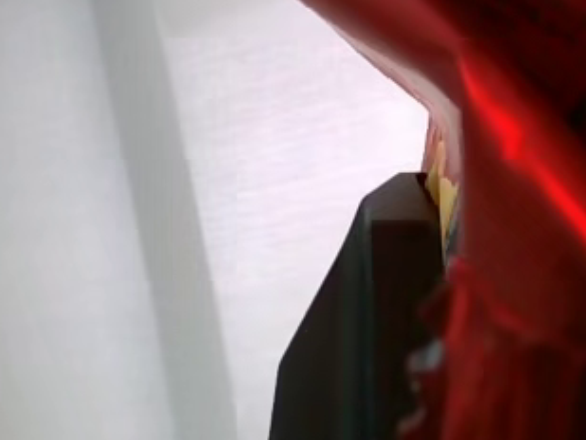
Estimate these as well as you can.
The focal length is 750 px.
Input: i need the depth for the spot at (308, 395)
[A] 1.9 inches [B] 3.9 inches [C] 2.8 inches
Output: [C]
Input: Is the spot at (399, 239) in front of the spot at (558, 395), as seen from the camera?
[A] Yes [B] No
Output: [B]
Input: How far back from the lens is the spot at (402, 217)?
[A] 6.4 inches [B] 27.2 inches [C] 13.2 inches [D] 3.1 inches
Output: [D]
